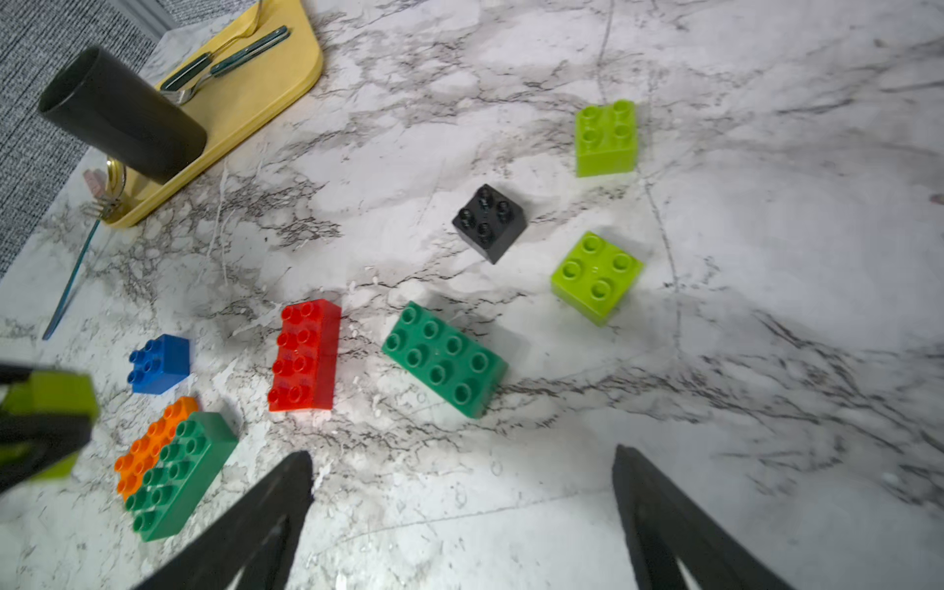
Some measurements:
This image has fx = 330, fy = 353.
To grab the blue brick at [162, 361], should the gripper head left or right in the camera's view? left
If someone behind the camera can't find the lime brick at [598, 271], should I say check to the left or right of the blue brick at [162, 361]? right
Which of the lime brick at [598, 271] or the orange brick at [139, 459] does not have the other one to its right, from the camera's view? the lime brick
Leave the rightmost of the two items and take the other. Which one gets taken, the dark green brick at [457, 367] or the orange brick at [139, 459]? the orange brick
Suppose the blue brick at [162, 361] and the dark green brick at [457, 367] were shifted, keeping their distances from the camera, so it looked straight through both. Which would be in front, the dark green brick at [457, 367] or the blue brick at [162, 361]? the dark green brick
